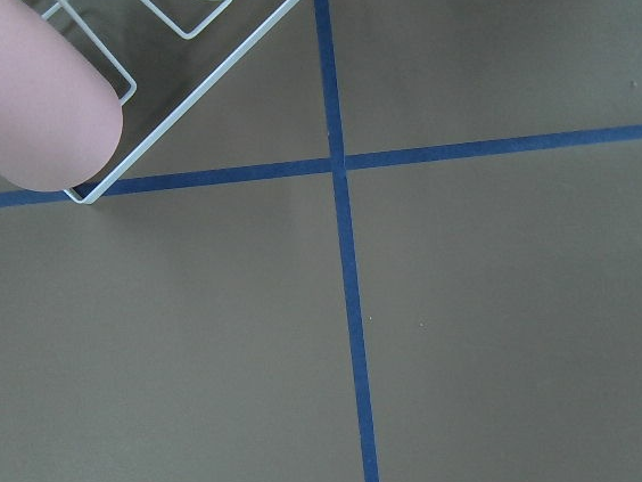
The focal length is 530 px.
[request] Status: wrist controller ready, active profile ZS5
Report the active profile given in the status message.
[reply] ZS5
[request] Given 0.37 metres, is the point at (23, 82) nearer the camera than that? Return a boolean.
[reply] True
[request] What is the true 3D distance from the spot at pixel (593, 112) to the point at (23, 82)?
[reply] 0.342 metres
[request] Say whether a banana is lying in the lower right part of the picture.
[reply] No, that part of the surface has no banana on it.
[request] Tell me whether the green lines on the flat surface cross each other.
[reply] They cross, but they're blue, not green.
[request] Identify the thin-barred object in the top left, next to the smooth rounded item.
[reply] It is a white wire frame or rack.
